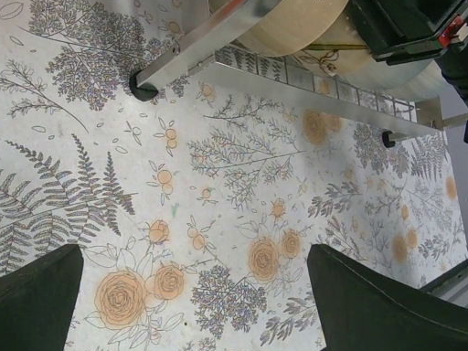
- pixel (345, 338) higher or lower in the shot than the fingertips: lower
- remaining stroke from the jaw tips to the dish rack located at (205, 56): 15 centimetres
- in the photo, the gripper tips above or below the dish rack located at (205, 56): below
